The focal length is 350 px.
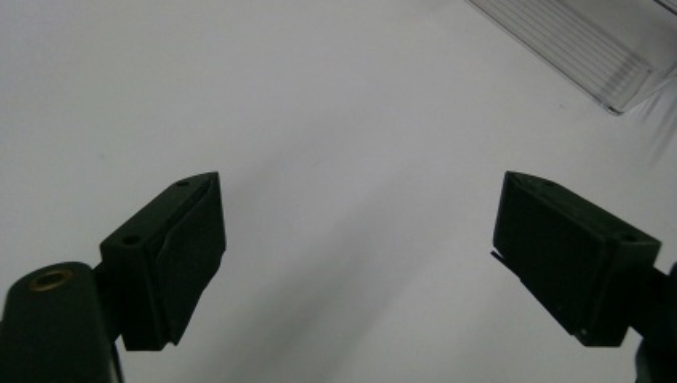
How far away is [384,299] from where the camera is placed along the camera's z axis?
0.174 m

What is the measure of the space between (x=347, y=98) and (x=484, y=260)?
0.130 metres

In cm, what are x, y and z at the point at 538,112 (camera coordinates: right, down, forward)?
(15.0, -6.0, 25.8)

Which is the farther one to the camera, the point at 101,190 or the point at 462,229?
the point at 462,229

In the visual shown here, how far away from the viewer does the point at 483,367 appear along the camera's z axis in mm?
169

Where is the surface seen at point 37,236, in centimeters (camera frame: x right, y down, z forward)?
(-13.5, 2.0, 15.4)

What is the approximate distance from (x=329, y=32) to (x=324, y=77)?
4.4 centimetres

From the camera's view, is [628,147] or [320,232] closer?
[320,232]

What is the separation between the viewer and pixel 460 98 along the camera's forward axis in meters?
0.248

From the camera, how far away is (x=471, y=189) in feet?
0.706

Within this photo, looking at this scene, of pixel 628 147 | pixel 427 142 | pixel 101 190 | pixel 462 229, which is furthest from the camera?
pixel 628 147

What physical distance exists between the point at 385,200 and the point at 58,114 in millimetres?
182

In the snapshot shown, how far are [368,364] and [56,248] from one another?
15.0 cm

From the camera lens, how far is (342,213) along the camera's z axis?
0.191m

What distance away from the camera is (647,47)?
1.056ft

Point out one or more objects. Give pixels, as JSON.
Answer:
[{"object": "clear tray", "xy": [575, 40]}]

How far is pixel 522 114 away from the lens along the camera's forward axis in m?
0.254

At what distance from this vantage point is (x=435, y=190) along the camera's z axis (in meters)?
0.209
